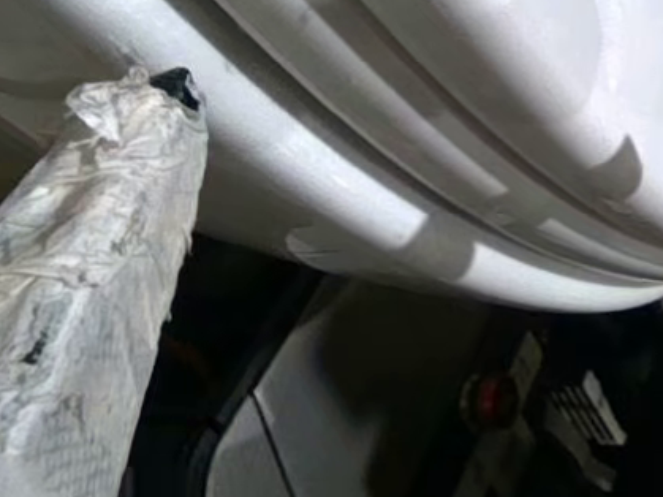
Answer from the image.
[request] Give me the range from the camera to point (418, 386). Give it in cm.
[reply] Maybe 45.4 centimeters.
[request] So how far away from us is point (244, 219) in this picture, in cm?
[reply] That's 16.9 centimeters.
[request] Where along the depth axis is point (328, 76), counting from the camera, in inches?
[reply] That's 5.1 inches.
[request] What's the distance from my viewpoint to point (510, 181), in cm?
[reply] Point (510, 181) sits about 15.1 centimeters away.
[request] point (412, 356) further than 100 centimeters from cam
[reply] Nope.
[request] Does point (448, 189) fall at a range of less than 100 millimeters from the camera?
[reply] Nope.
